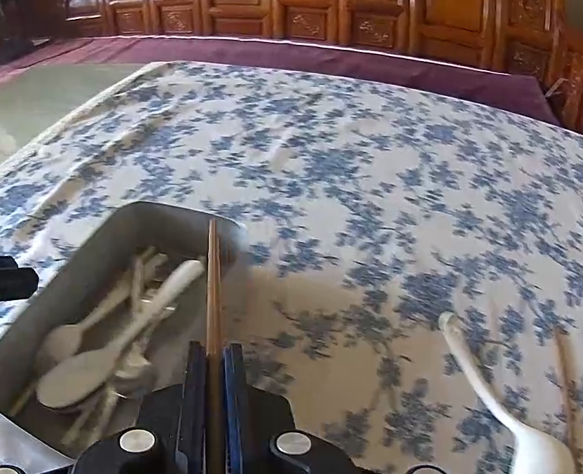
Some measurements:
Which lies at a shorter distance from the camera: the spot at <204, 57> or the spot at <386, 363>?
The spot at <386, 363>
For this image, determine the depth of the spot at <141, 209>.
34.8 centimeters
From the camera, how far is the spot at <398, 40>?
120.9 centimeters
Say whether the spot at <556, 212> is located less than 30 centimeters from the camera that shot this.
Nope
